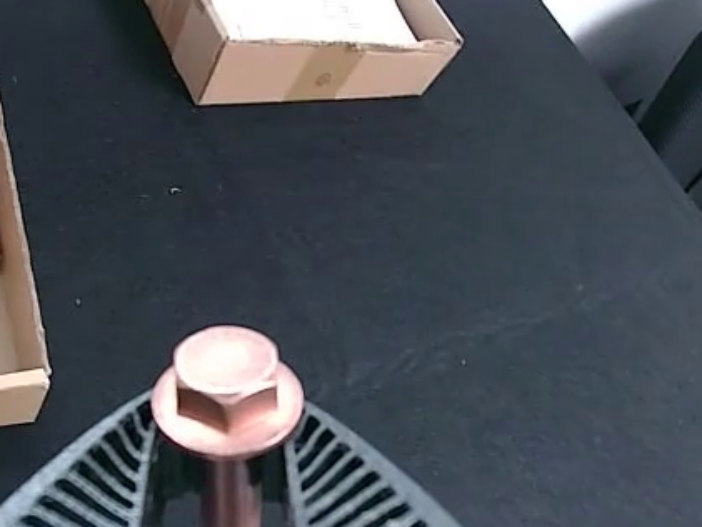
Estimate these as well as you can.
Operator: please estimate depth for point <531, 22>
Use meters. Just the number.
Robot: 0.743
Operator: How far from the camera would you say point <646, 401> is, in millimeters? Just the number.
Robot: 484
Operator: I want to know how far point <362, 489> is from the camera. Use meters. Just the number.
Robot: 0.101
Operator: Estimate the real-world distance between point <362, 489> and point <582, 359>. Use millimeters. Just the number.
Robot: 406
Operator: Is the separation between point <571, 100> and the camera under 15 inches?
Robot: No
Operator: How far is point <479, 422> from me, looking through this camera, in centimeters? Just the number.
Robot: 41.2
